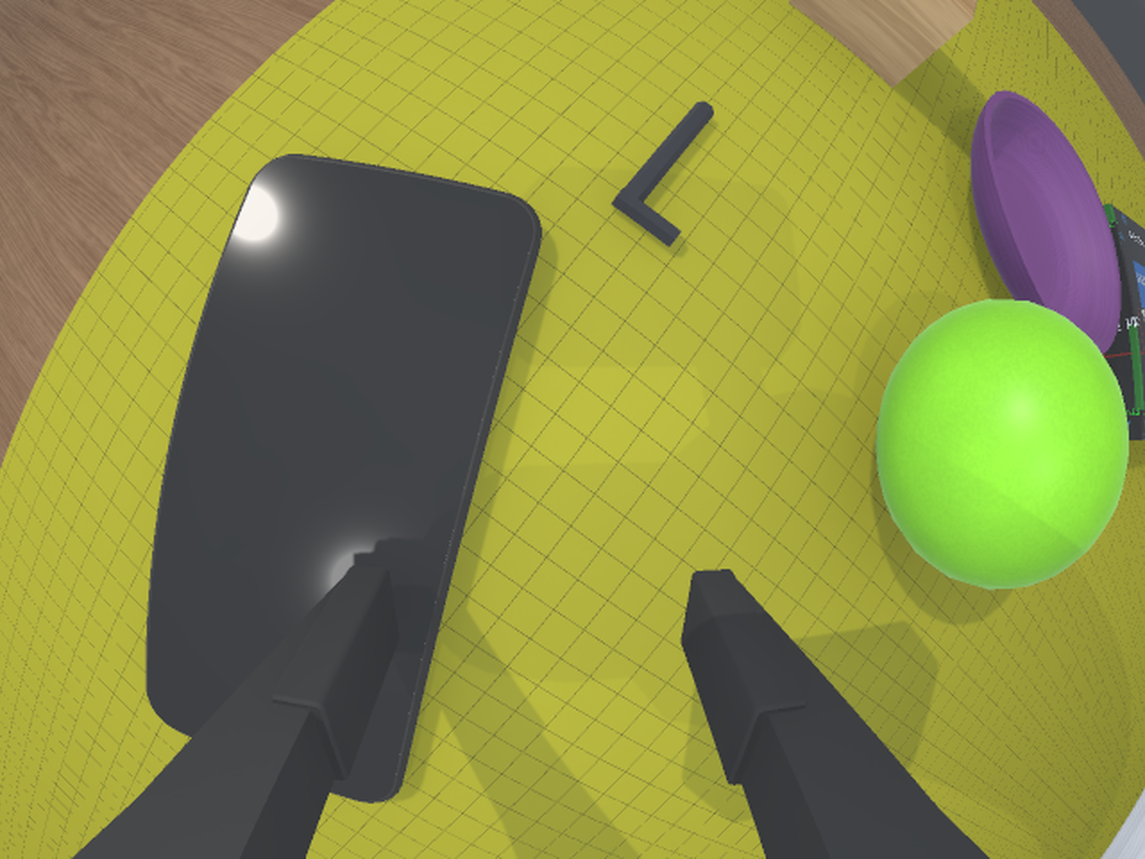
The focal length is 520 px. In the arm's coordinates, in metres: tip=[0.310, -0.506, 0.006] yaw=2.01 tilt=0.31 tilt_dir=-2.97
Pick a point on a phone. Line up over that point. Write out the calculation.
Phone: pixel (331, 428)
Spot straight below the gripper: (533, 584)
Gap right in the image: about -0.042 m
Gap up in the image: about 0.034 m
Image right, in the arm's axes = (cos(yaw), sin(yaw)) = (cos(2.01), sin(2.01)) = (-0.425, 0.905)
Image up, in the arm's axes = (-sin(yaw), cos(yaw)) = (-0.905, -0.425)
Move = gap right * image right + gap up * image up = -0.042 * (-0.425, 0.905) + 0.034 * (-0.905, -0.425) = (-0.013, -0.052) m
New position = tip + move = (0.310, -0.506) + (-0.013, -0.052) = (0.297, -0.558) m
Distance to move = sqrt((-0.013)^2 + (-0.052)^2) = 0.054 m
Already lined up (within 0.02 m)? 0.054 >= 0.02, so no
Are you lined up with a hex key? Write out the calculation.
Hex key: pixel (655, 174)
Spot straight below the gripper: (533, 584)
Gap right in the image: about 0.028 m
Gap up in the image: about 0.095 m
Image right, in the arm's axes = (cos(yaw), sin(yaw)) = (cos(2.01), sin(2.01)) = (-0.425, 0.905)
Image up, in the arm's axes = (-sin(yaw), cos(yaw)) = (-0.905, -0.425)
Move = gap right * image right + gap up * image up = 0.028 * (-0.425, 0.905) + 0.095 * (-0.905, -0.425) = (-0.098, -0.015) m
New position = tip + move = (0.310, -0.506) + (-0.098, -0.015) = (0.212, -0.521) m
Distance to move = sqrt((-0.098)^2 + (-0.015)^2) = 0.099 m
Lined up (within 0.02 m)? 0.099 >= 0.02, so no
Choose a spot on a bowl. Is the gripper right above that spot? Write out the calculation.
Bowl: pixel (1043, 217)
Spot straight below the gripper: (533, 584)
Gap right in the image: about 0.201 m
Gap up in the image: about 0.121 m
Image right, in the arm's axes = (cos(yaw), sin(yaw)) = (cos(2.01), sin(2.01)) = (-0.425, 0.905)
Image up, in the arm's axes = (-sin(yaw), cos(yaw)) = (-0.905, -0.425)
Move = gap right * image right + gap up * image up = 0.201 * (-0.425, 0.905) + 0.121 * (-0.905, -0.425) = (-0.195, 0.130) m
New position = tip + move = (0.310, -0.506) + (-0.195, 0.130) = (0.115, -0.376) m
Distance to move = sqrt((-0.195)^2 + 0.130^2) = 0.234 m
Lined up (within 0.02 m)? 0.234 >= 0.02, so no
